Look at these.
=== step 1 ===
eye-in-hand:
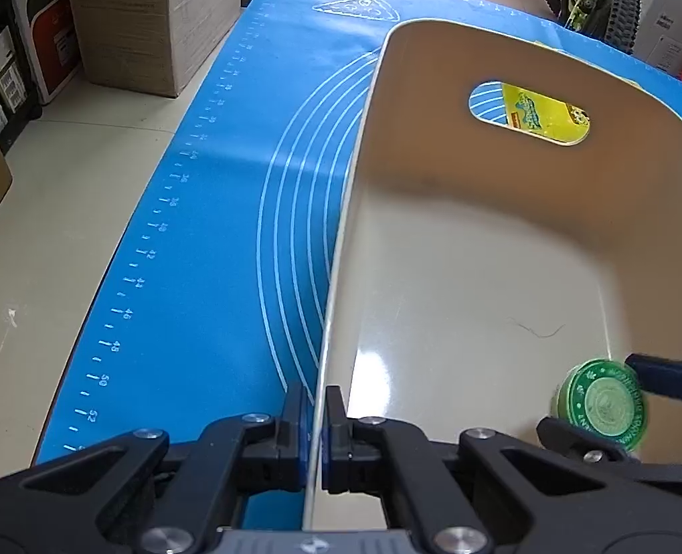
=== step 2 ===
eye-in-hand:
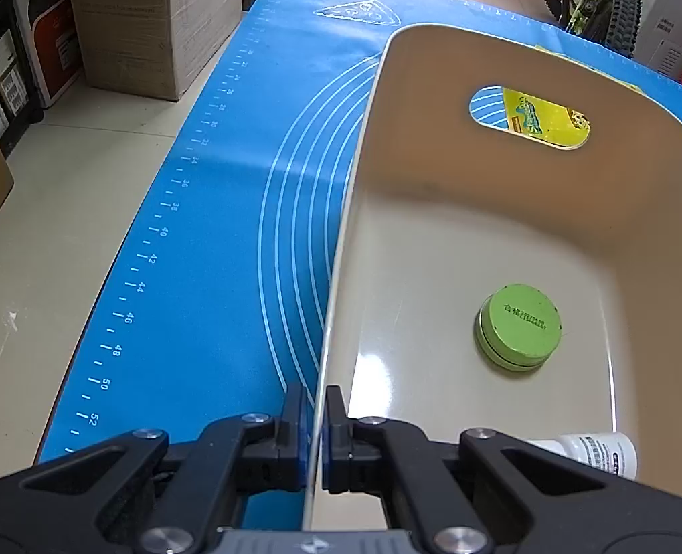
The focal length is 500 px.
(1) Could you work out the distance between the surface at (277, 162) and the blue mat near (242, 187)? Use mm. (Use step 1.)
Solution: approximately 32 mm
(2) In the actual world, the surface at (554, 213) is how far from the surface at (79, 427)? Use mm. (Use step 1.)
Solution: approximately 319 mm
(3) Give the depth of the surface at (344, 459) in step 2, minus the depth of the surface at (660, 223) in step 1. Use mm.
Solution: -168 mm
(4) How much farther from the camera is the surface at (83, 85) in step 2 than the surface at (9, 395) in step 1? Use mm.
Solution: 385 mm
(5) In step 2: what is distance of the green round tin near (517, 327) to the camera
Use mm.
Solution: approximately 264 mm
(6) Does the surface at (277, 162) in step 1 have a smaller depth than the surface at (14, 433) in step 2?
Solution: yes
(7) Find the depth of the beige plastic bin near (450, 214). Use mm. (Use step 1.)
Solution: approximately 319 mm
